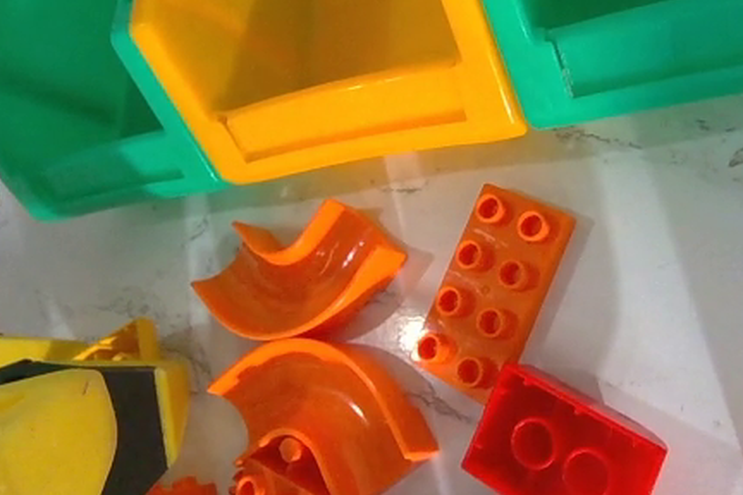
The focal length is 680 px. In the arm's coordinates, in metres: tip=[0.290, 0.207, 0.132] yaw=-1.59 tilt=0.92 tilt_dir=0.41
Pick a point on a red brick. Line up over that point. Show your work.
Red brick: pixel (563, 454)
Spot straight below the gripper: (640, 414)
Error right in the picture ≈ -0.019 m
Error up in the picture ≈ -0.009 m
Picture right, in the arm's axes = (cos(yaw), sin(yaw)) = (cos(-1.59), sin(-1.59)) = (-0.019, -1.000)
Picture up, in the arm's axes = (-sin(yaw), cos(yaw)) = (1.000, -0.019)
Move = error right · picture right + error up · picture up = -0.019 · (-0.019, -1.000) + (-0.009) · (1.000, -0.019) = (-0.009, 0.019) m
New position = tip + move = (0.290, 0.207) + (-0.009, 0.019) = (0.281, 0.226) m
Length of the move = √((-0.009)² + 0.019²) = 0.021 m
Lined up to begin with (within 0.02 m)? 0.021 ≥ 0.02, so no
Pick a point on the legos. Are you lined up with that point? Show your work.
Legos: pixel (494, 282)
Spot straight below the gripper: (640, 414)
Error right in the picture ≈ -0.042 m
Error up in the picture ≈ 0.039 m
Picture right, in the arm's axes = (cos(yaw), sin(yaw)) = (cos(-1.59), sin(-1.59)) = (-0.019, -1.000)
Picture up, in the arm's axes = (-sin(yaw), cos(yaw)) = (1.000, -0.019)
Move = error right · picture right + error up · picture up = -0.042 · (-0.019, -1.000) + 0.039 · (1.000, -0.019) = (0.040, 0.041) m
New position = tip + move = (0.290, 0.207) + (0.040, 0.041) = (0.330, 0.248) m
Length of the move = √(0.040² + 0.041²) = 0.057 m
Lined up (within 0.02 m)? 0.057 ≥ 0.02, so no
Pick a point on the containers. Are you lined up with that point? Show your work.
Containers: pixel (356, 119)
Spot straight below the gripper: (640, 414)
Error right in the picture ≈ -0.077 m
Error up in the picture ≈ 0.092 m
Picture right, in the arm's axes = (cos(yaw), sin(yaw)) = (cos(-1.59), sin(-1.59)) = (-0.019, -1.000)
Picture up, in the arm's axes = (-sin(yaw), cos(yaw)) = (1.000, -0.019)
Move = error right · picture right + error up · picture up = -0.077 · (-0.019, -1.000) + 0.092 · (1.000, -0.019) = (0.093, 0.075) m
New position = tip + move = (0.290, 0.207) + (0.093, 0.075) = (0.383, 0.282) m
Length of the move = √(0.093² + 0.075²) = 0.119 m
Lined up (within 0.02 m)? 0.119 ≥ 0.02, so no
